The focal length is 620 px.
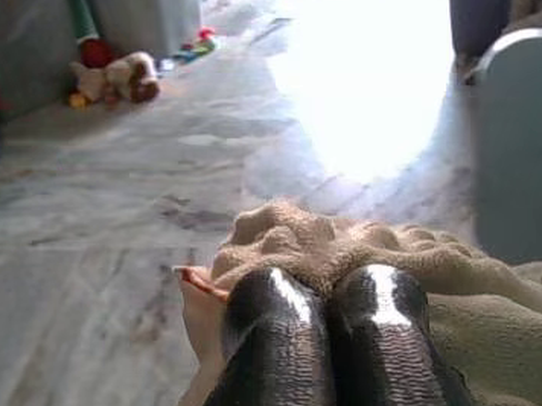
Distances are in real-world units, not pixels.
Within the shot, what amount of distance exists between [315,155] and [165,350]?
62.6cm

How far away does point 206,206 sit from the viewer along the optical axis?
1366 millimetres

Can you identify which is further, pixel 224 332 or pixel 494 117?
pixel 494 117

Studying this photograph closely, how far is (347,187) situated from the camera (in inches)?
54.02

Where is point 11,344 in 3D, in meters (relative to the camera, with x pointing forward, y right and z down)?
(1.105, -0.468, 0.256)

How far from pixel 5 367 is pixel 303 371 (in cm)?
113.6

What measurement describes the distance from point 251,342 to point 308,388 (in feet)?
0.036

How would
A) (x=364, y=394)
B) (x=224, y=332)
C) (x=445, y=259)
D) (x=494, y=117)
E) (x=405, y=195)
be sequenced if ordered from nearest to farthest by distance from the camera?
1. (x=364, y=394)
2. (x=224, y=332)
3. (x=445, y=259)
4. (x=494, y=117)
5. (x=405, y=195)

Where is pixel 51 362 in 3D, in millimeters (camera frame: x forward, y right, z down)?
(1063, -383, 279)

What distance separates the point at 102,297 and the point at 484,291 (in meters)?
1.130

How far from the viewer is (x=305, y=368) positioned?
6.5 cm

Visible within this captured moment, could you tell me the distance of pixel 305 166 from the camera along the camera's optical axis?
4.761 feet

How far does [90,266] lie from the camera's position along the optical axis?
1247mm

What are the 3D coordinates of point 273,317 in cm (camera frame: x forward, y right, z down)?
(7.6, 0.0, 1.4)

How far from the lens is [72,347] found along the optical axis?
1.087 m

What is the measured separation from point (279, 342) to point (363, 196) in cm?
129.0

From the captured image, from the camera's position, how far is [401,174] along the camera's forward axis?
4.576 feet

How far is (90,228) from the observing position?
52.69 inches

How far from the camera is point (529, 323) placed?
0.336ft

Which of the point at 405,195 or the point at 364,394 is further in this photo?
the point at 405,195

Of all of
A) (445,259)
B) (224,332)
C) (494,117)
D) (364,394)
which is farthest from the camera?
(494,117)

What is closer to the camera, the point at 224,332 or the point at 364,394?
the point at 364,394

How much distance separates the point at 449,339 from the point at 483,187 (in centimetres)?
40.9
